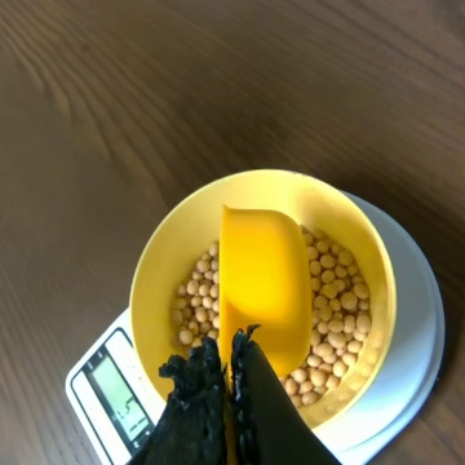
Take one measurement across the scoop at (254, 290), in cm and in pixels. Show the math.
Real size ≈ 3.0 cm
Edges: (220, 290), (311, 292)
Apparent size = √((311 - 220)² + (292 - 290)²) = 91 px
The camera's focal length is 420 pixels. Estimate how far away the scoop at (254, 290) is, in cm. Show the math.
Distance from the camera = focal length · real size / apparent size = 420 · 3.0 / 91 = 13.8 cm
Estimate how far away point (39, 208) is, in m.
0.37
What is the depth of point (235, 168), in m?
0.31
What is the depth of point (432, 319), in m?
0.19
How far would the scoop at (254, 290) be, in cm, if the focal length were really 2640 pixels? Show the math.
Distance from the camera = focal length · real size / apparent size = 2640 · 3.0 / 91 = 87.0 cm
